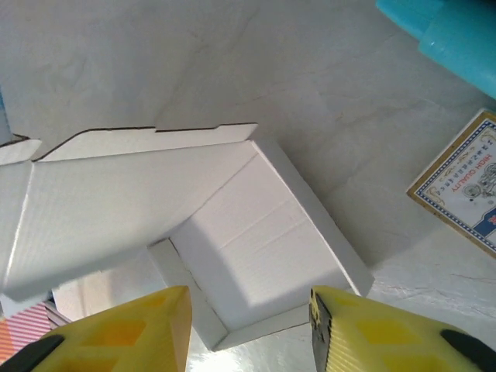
Pulling the teal bottle at (x=445, y=31) to centre it in the picture: is the trailing edge its right or left side?
Options: left | right
right
From the camera's viewpoint, on which side of the teal bottle at (x=445, y=31) is the slanting lid at (x=117, y=194) located: right or left?
Options: right | left
left
Would the slanting lid at (x=117, y=194) have to shift left in the image to move horizontally toward the small patterned packet at (x=465, y=194)?
Options: yes | no
no
